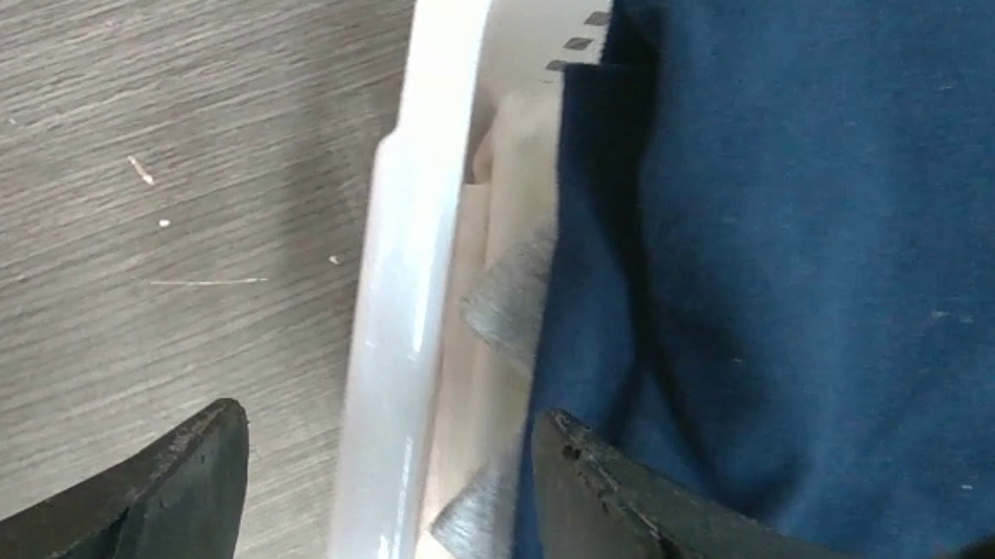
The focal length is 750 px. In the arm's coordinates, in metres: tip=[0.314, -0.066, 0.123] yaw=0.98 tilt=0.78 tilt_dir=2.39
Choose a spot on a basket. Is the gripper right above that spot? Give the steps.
Basket: at (385, 269)
Spot straight below the gripper: (384, 411)
Offset right in the picture ≈ 0.000 m
Offset up in the picture ≈ 0.028 m
Picture right, in the arm's axes = (cos(yaw), sin(yaw)) = (cos(0.98), sin(0.98)) = (0.557, 0.830)
Picture up, in the arm's axes = (-sin(yaw), cos(yaw)) = (-0.830, 0.557)
Move = offset right * picture right + offset up * picture up = 0.000 * (0.557, 0.830) + 0.028 * (-0.830, 0.557) = (-0.023, 0.016) m
New position = tip + move = (0.314, -0.066) + (-0.023, 0.016) = (0.291, -0.050) m
Distance to move = sqrt((-0.023)^2 + 0.016^2) = 0.028 m
Lined up (within 0.02 m)? 0.028 >= 0.02, so no
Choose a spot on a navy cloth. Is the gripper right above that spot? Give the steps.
Navy cloth: at (843, 217)
Spot straight below the gripper: (384, 411)
Offset right in the picture ≈ 0.075 m
Offset up in the picture ≈ 0.038 m
Picture right, in the arm's axes = (cos(yaw), sin(yaw)) = (cos(0.98), sin(0.98)) = (0.557, 0.830)
Picture up, in the arm's axes = (-sin(yaw), cos(yaw)) = (-0.830, 0.557)
Move = offset right * picture right + offset up * picture up = 0.075 * (0.557, 0.830) + 0.038 * (-0.830, 0.557) = (0.010, 0.083) m
New position = tip + move = (0.314, -0.066) + (0.010, 0.083) = (0.324, 0.017) m
Distance to move = sqrt(0.010^2 + 0.083^2) = 0.084 m
Lined up (within 0.02 m)? 0.084 >= 0.02, so no
